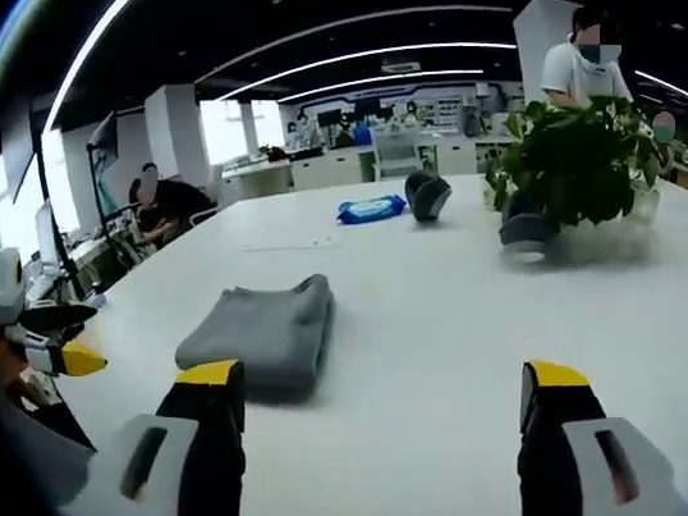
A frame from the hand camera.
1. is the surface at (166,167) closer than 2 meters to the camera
No
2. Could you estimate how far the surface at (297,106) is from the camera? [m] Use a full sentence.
Measured from the camera, the surface at (297,106) is 5.92 meters away.
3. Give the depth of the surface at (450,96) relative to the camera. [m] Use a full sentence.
The distance from the camera to the surface at (450,96) comes out to 4.99 meters.
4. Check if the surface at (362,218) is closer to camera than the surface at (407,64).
Yes
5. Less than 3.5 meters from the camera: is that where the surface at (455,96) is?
No
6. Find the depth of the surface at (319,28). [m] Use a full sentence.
From the viewpoint of this photo, the surface at (319,28) is 3.11 meters away.
